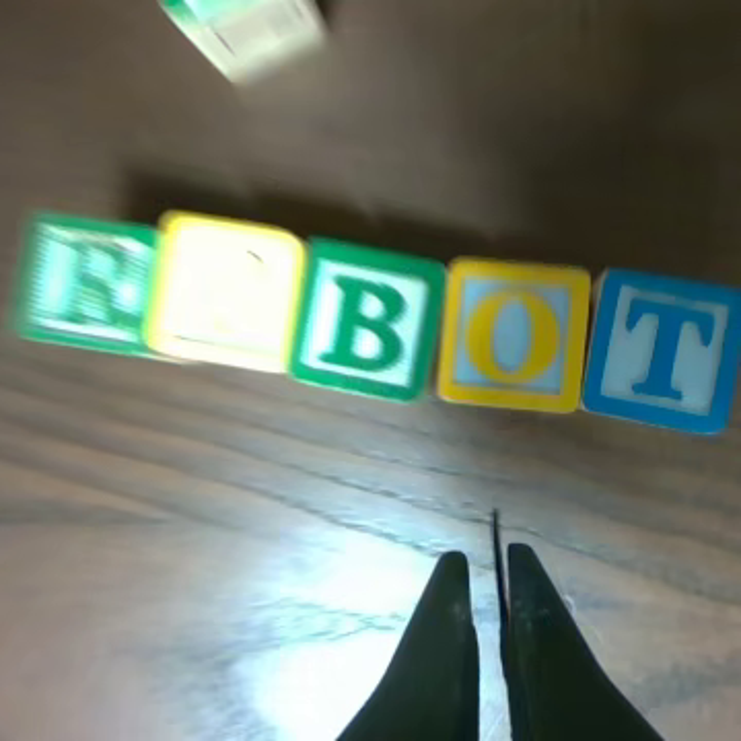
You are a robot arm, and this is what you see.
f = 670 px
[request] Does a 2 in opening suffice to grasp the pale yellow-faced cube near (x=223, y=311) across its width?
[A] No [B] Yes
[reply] B
